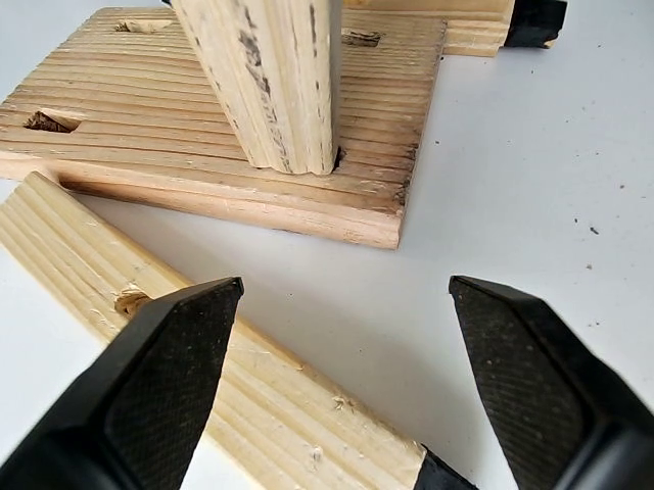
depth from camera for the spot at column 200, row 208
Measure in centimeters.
Approximately 15.4 centimeters.
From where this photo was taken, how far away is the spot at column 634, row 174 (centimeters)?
Close to 15.2 centimeters.
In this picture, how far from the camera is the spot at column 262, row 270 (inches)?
It's roughly 5.7 inches from the lens.
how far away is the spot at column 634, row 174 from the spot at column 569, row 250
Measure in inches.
About 2.4 inches apart.
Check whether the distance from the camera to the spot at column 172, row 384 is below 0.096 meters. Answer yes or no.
Yes
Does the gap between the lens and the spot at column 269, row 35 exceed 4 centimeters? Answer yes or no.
Yes
